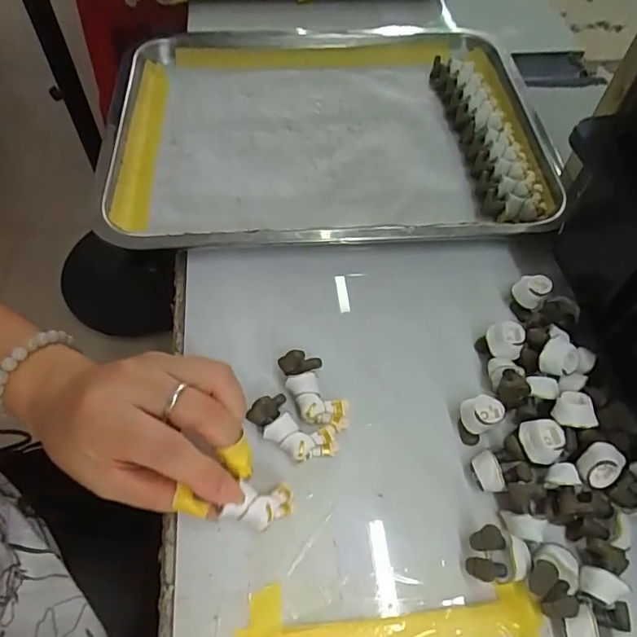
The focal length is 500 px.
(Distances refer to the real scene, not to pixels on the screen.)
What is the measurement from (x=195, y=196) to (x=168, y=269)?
1032mm

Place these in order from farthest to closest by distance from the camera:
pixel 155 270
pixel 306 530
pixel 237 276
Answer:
pixel 155 270 > pixel 237 276 > pixel 306 530

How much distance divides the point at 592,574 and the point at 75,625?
0.899ft

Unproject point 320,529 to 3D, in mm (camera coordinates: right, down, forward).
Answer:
(1, 110, 260)

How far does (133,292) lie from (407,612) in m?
1.421

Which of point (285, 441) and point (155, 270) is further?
point (155, 270)

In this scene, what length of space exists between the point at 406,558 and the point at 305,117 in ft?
1.167

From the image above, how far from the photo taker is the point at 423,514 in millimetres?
267

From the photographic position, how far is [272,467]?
277 millimetres

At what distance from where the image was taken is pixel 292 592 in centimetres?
24.5

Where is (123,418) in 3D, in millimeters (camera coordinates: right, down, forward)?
(-86, 44, 220)

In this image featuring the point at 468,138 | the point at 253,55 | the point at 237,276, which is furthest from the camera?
the point at 253,55

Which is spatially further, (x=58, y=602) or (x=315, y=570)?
(x=58, y=602)

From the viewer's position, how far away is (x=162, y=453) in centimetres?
21.6

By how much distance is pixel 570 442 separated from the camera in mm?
269

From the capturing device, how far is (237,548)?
254 mm

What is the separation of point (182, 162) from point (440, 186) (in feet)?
0.686

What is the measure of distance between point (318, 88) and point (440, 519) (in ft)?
1.211

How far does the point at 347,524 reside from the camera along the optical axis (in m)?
0.262

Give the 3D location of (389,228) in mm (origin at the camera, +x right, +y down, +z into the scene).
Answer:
(49, -62, 346)

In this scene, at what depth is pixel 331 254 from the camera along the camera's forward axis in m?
0.348

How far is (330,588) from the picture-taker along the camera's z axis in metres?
0.246

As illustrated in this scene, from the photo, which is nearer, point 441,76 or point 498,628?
point 498,628
